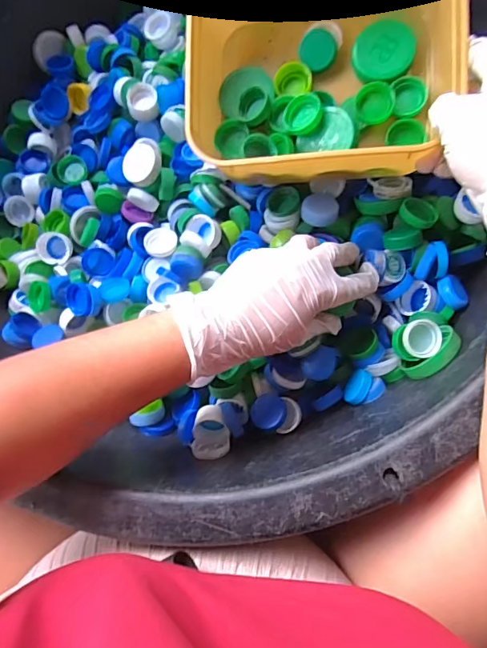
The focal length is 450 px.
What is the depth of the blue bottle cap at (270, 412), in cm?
38.6
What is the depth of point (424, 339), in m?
0.362
